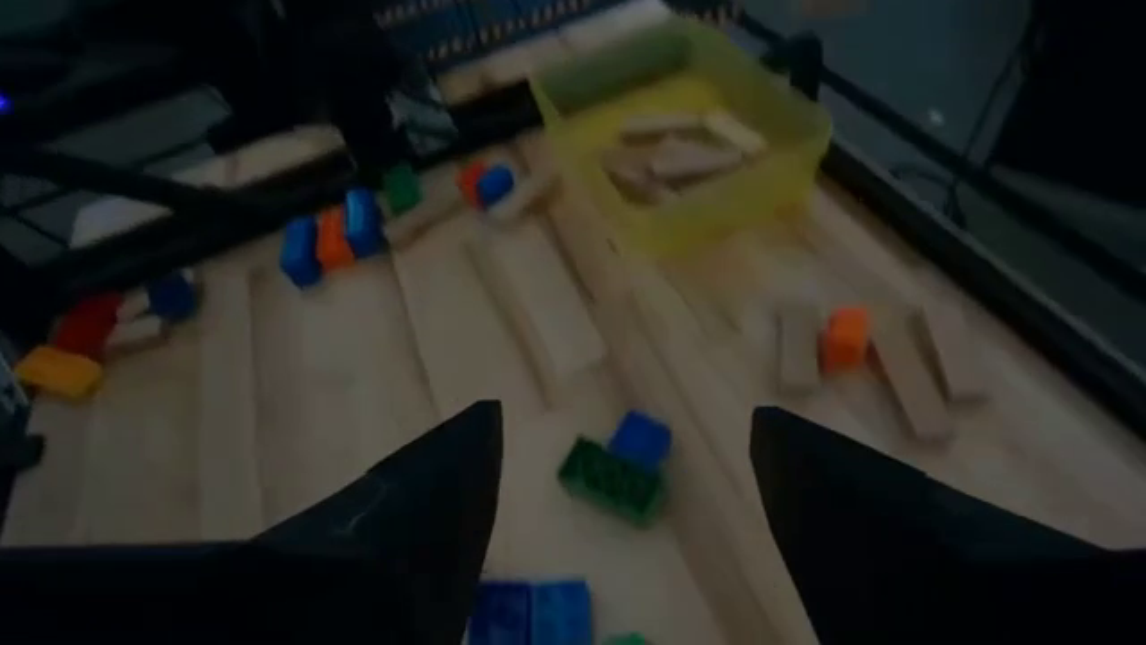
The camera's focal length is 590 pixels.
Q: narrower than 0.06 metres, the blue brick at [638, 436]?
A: yes
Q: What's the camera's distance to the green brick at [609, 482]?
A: around 36.2 centimetres
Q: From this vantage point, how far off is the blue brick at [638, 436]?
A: around 37.7 centimetres
